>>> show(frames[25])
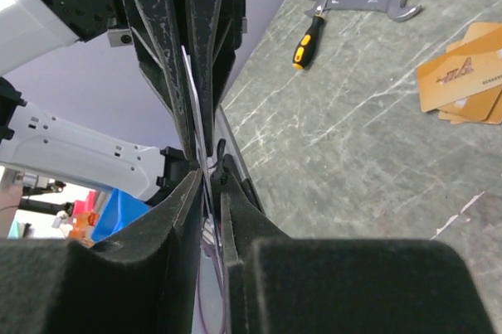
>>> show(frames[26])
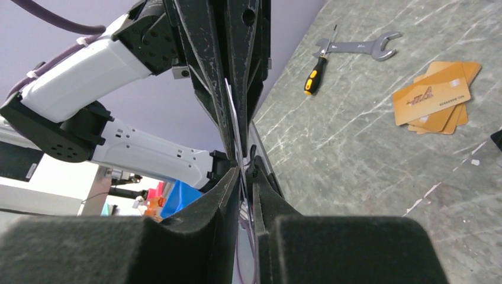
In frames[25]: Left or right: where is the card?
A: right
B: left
A: right
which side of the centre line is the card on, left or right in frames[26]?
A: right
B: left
A: right
